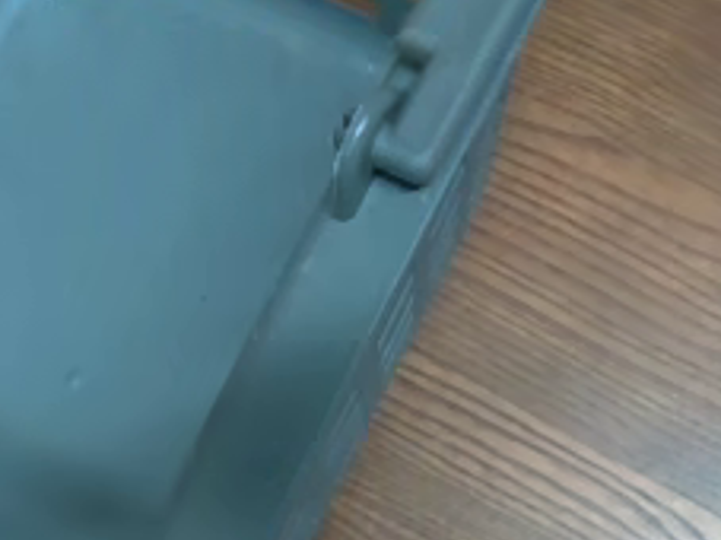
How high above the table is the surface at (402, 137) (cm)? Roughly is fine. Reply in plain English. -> It's 28 centimeters up.
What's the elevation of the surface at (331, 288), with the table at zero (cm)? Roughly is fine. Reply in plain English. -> Its height is 27 centimeters.
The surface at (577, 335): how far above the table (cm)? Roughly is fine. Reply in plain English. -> Its height is 0 centimeters.
